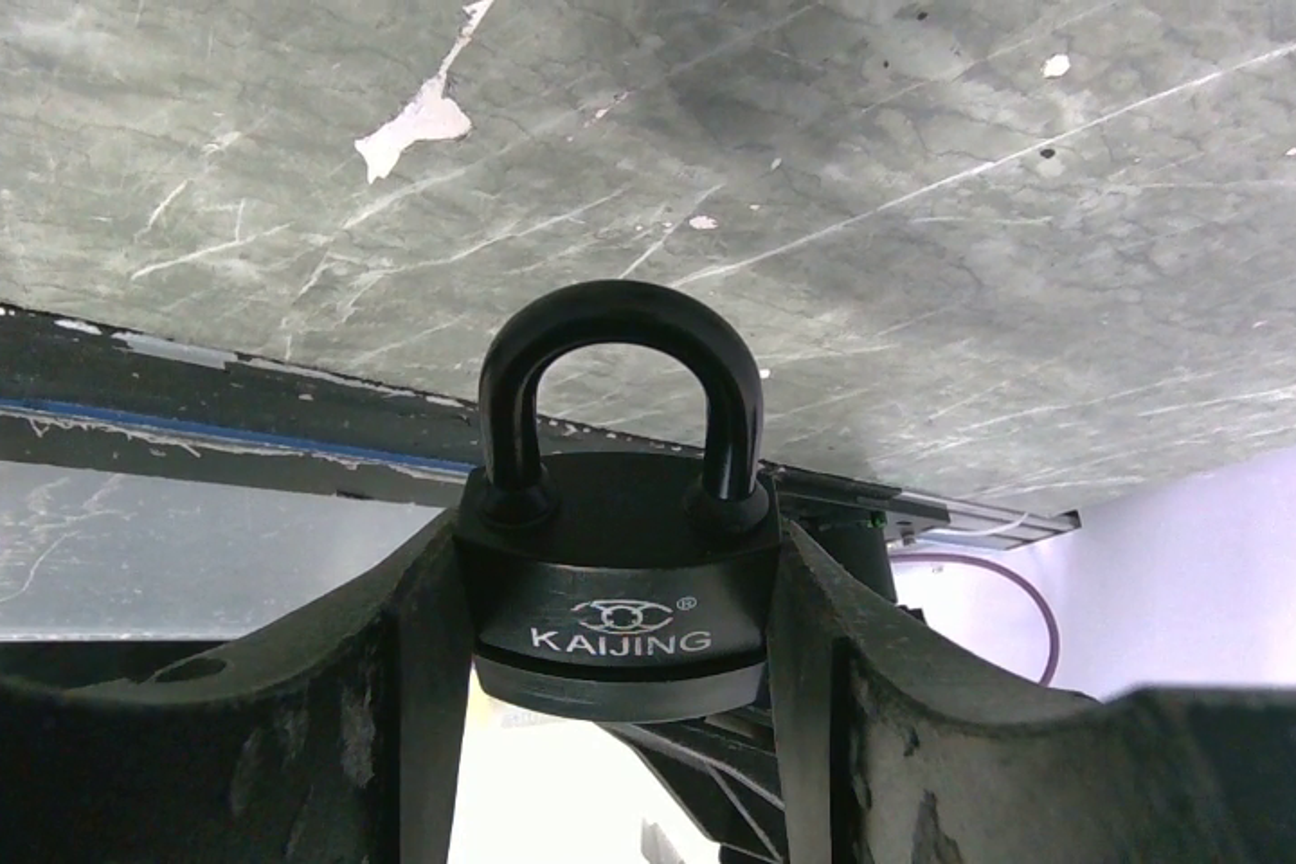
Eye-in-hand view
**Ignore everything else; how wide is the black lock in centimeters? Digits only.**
5.2

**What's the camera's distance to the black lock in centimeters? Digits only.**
12.0

